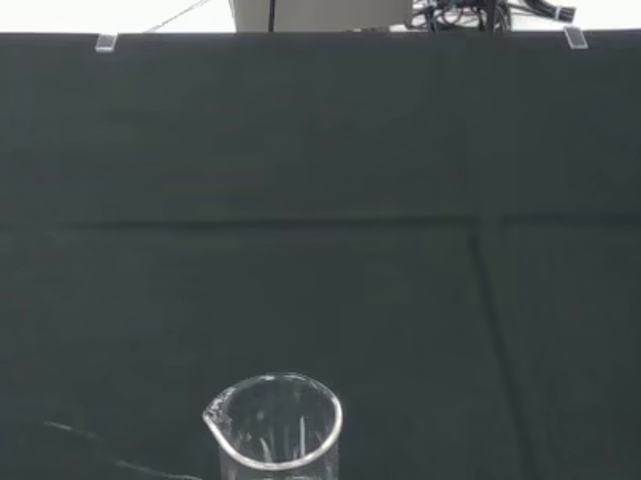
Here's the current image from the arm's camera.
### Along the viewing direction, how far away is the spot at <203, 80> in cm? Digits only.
96.8

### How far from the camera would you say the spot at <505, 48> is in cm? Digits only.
102.3

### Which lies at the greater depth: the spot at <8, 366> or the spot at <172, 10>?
spot at <172, 10>

